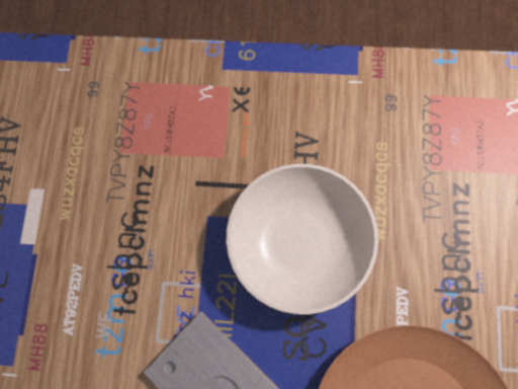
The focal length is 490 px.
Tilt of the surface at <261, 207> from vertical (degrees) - 45°
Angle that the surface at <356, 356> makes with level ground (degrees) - 30°
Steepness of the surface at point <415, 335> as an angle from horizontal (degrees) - 32°
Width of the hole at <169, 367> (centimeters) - 1 cm
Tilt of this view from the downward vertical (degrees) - 14°
